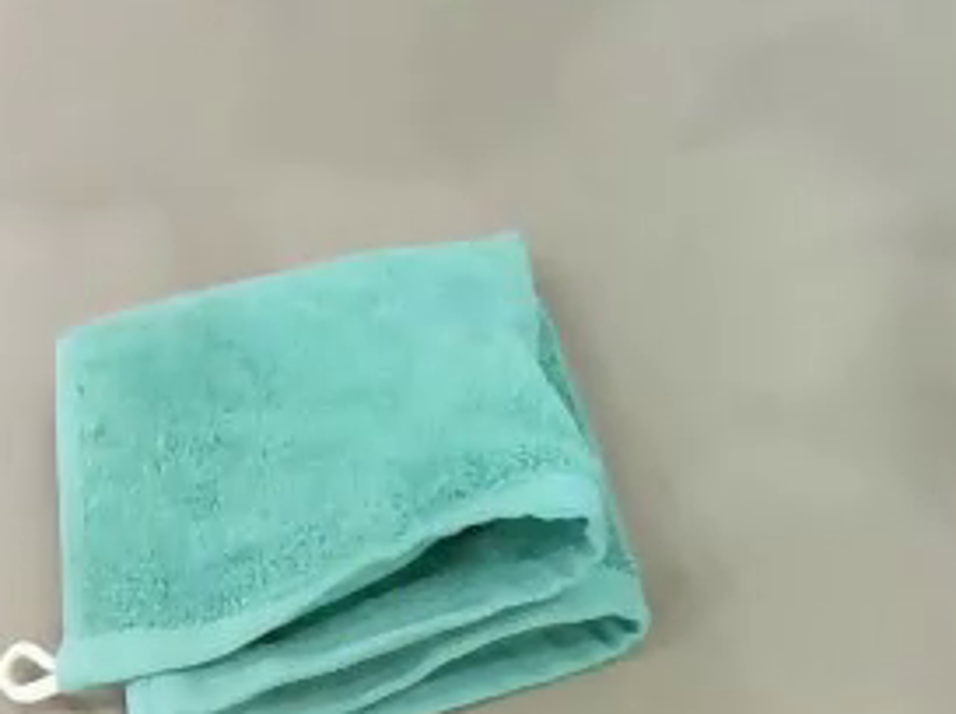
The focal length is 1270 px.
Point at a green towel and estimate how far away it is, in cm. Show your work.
Pixel: (337, 509)
Edges: (63, 568), (590, 436)
Size in the image = sqrt((590 - 63)**2 + (568 - 436)**2) = 543 px
Real size ~ 17.8 cm
Distance from the camera = focal length * real size / size in the image = 1270 * 17.8 / 543 = 41.6 cm
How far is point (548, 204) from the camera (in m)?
0.511
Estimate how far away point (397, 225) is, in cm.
50.6
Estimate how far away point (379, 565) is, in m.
0.375
